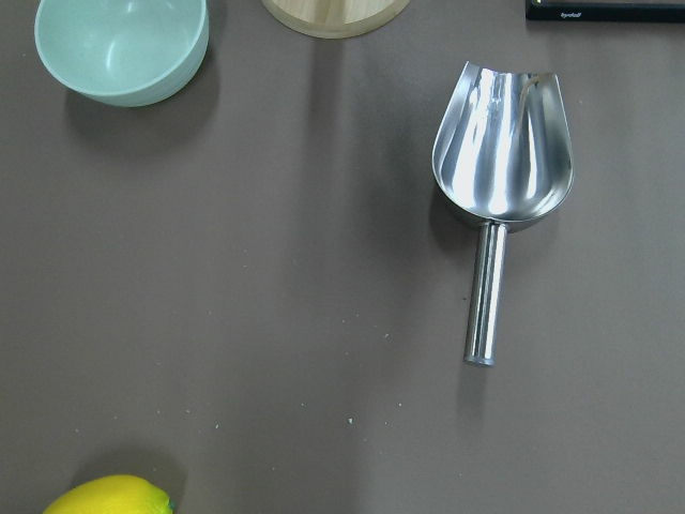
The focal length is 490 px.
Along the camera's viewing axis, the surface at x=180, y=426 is 36.4 cm out.
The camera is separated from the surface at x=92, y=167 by 41.2 cm.
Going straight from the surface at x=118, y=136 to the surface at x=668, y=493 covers 49.2 cm.
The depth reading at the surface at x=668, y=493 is 33.1 cm.
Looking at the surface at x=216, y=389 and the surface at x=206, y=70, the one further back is the surface at x=206, y=70.
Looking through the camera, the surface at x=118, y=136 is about 41.7 cm away.
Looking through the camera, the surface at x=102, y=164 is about 41.2 cm away.
